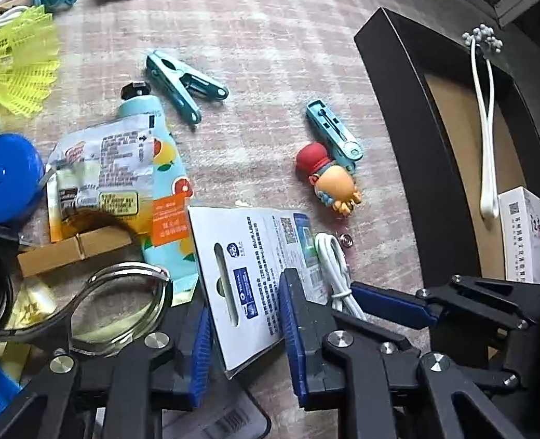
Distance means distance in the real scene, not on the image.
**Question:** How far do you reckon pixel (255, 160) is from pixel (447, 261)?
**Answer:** Close to 15.0cm.

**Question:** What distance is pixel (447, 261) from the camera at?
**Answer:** Roughly 20.0cm from the viewpoint.

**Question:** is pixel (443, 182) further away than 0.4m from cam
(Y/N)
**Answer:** N

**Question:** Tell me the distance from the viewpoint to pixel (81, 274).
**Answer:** Roughly 13.0cm.

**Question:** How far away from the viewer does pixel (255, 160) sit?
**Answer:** 18.4cm or so.

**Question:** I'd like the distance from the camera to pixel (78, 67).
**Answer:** Roughly 15.2cm from the viewpoint.

